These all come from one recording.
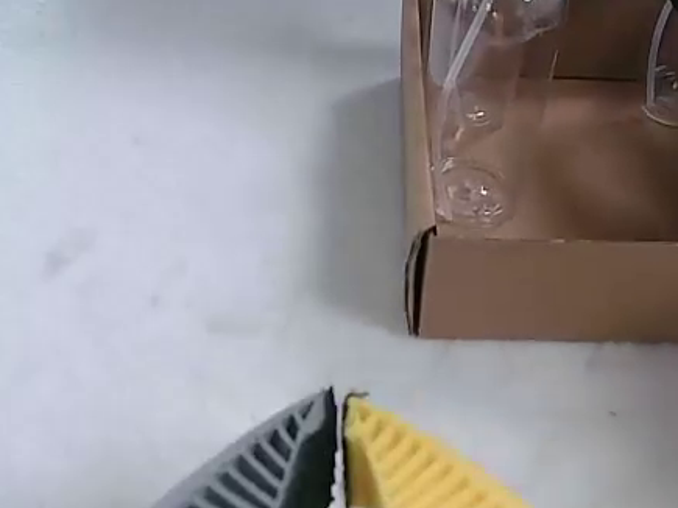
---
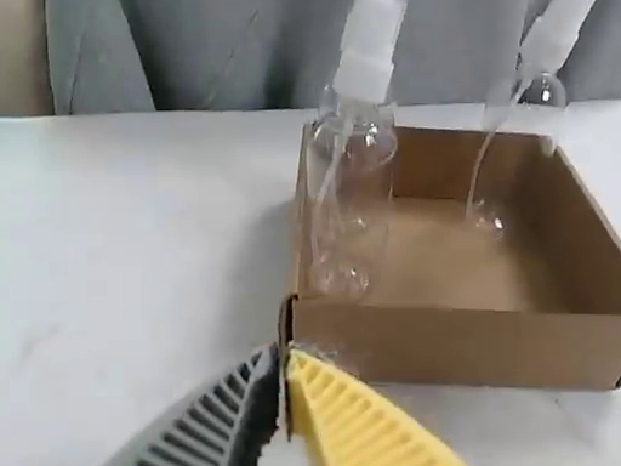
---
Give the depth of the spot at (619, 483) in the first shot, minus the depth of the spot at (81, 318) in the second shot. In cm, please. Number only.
-8.5
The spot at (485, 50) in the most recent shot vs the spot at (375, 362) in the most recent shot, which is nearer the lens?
spot at (375, 362) in the most recent shot
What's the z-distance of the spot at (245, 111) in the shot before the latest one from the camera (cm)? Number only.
38.5
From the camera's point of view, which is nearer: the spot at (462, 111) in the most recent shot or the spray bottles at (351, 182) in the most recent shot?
spray bottles at (351, 182) in the most recent shot
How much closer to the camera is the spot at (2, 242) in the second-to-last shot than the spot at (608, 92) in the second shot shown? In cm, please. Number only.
23.1
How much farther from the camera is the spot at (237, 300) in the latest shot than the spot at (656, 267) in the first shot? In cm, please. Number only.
8.7
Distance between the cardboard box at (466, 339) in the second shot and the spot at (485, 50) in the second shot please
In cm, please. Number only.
35.4
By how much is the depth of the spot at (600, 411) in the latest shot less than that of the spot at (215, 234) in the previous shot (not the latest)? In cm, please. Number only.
5.9
